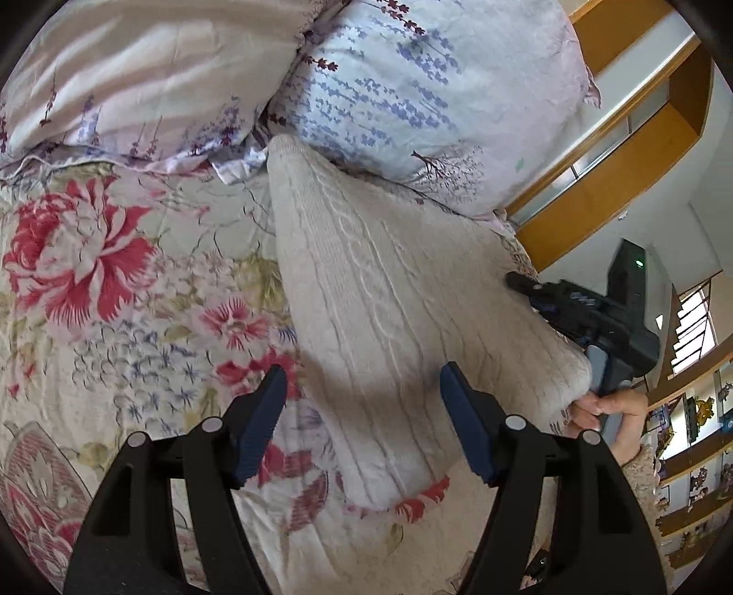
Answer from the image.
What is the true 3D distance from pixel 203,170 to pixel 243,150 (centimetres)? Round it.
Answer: Estimated: 4 cm.
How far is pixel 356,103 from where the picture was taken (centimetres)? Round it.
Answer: About 21 cm from the camera.
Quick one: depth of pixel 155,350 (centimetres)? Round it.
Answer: Maybe 11 cm.
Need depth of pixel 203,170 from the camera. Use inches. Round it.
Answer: Its depth is about 7 in.
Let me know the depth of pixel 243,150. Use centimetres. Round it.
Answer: I'd say 19 cm.
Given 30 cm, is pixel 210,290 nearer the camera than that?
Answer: Yes
